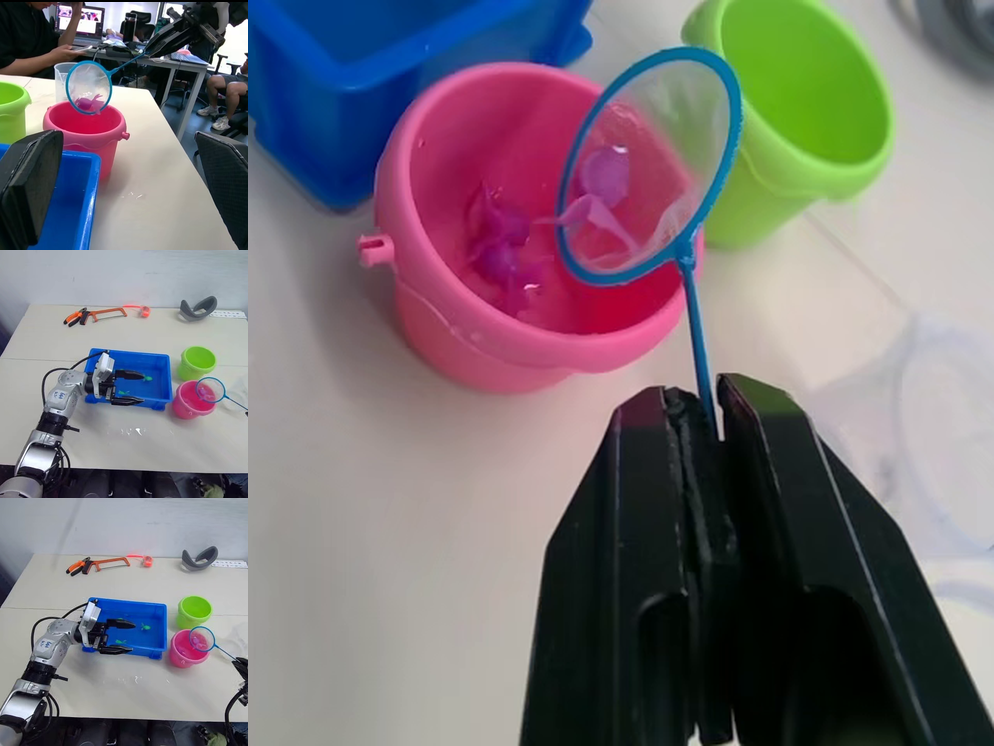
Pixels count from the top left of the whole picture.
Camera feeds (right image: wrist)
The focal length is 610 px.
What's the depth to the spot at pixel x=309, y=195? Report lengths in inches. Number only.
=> 11.5
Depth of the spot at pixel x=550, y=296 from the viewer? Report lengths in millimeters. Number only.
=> 289
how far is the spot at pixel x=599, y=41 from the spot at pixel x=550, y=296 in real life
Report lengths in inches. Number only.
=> 7.8
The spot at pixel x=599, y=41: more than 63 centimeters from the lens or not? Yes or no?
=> no
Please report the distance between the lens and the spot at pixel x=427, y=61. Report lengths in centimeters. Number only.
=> 22.0
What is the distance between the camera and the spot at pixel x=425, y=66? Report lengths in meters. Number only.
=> 0.221
